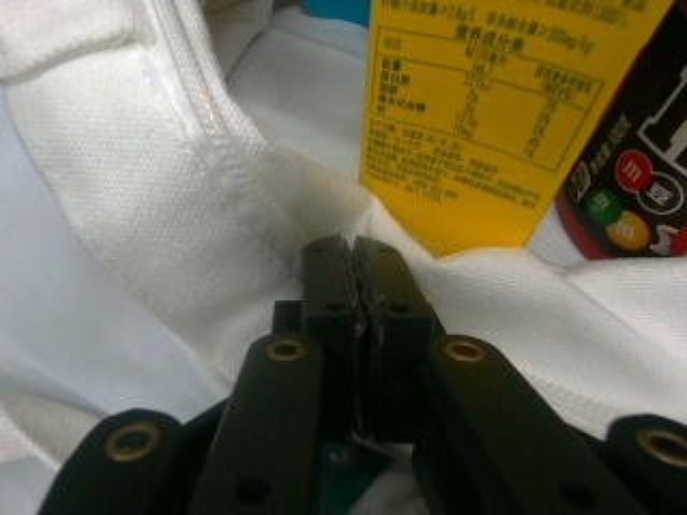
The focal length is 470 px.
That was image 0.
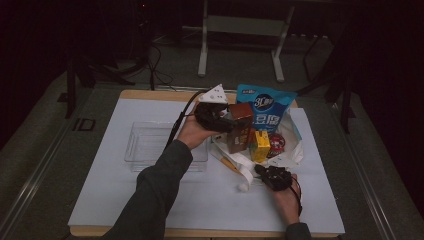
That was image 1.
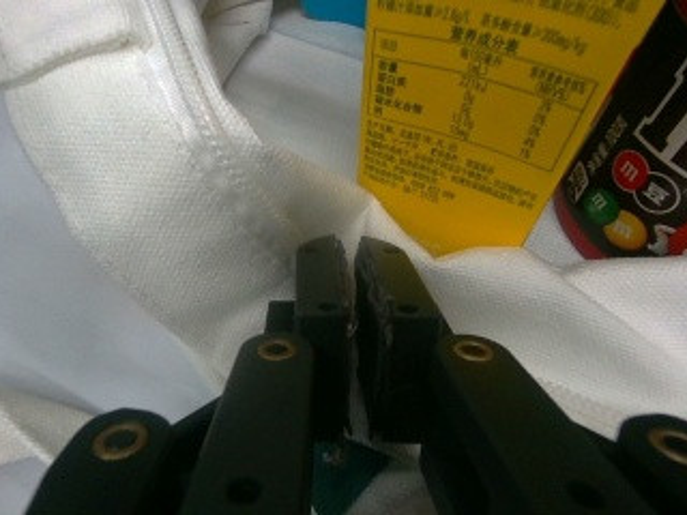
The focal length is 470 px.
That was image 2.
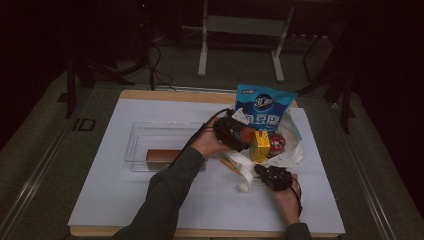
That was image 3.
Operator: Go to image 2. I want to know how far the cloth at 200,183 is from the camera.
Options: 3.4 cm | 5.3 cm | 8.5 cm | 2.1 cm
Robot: 8.5 cm
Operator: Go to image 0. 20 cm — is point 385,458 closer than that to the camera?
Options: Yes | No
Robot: Yes
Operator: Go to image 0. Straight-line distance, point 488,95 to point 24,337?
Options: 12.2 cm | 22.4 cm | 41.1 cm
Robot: 12.2 cm
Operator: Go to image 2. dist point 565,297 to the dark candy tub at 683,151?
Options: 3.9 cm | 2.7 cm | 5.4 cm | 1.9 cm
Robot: 3.9 cm
